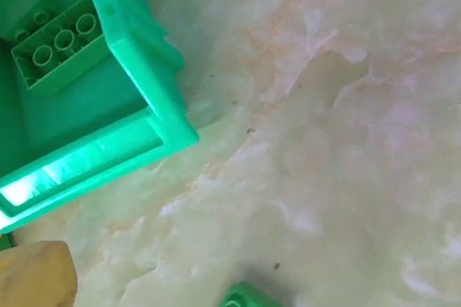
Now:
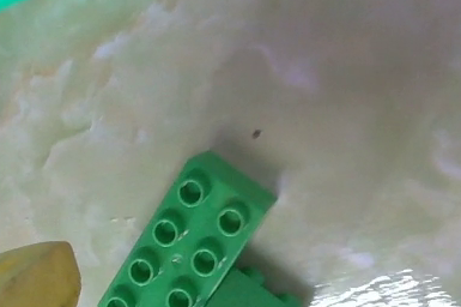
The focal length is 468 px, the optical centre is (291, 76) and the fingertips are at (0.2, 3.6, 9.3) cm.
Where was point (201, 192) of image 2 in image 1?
out of view
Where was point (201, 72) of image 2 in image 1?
[236, 222]
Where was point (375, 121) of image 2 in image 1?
[359, 252]
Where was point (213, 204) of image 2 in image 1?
out of view
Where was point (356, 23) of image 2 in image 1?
[341, 182]
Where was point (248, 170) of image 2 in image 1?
[272, 294]
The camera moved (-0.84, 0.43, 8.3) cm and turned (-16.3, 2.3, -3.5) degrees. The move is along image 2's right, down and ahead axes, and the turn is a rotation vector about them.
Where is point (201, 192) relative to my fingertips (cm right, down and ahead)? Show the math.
In image 1: out of view, so can't triangulate
Depth ≈ 15.0 cm
Right of the camera = (x - centre x) * depth / focal length = (201 - 291) * 15.0 / 468 = -2.9 cm
Down from the camera = (y - centre y) * depth / focal length = (192 - 76) * 15.0 / 468 = 3.7 cm
From the fingertips = (right, down, depth) - fingertips = (-2.9, 3.7, 15.0) - (0.2, 3.6, 9.3) = (-3.1, 0.1, 5.7) cm
Between the fingers? no
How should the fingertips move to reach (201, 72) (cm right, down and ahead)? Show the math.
In image 1: (236, 222)
Lens distortion: small
With the camera's turn undone = (236, 222) rotated by (16.3, -2.3, 3.5) degrees = (215, 81)
Disparity in x = 215 - 201 = 14 px
Pixels from centre = 215 - 291 = -76 px
Depth = (focal length * move right - pixels from centre * move ahead) / disparity = (468 * (-0.84) - (-76) * 8.3) / 14 = (-393.12 - (-630.8)) / 14 = 237.68 / 14 = 17.0 cm
Right of the camera = (x - centre x) * depth / focal length = (201 - 291) * 17.0 / 468 = -3.3 cm
Down from the camera = (y - centre y) * depth / focal length = (72 - 76) * 17.0 / 468 = -0.1 cm
From the fingertips = (right, down, depth) - fingertips = (-3.3, -0.1, 17.0) - (0.2, 3.6, 9.3) = (-3.5, -3.7, 7.7) cm
Between the fingers? no
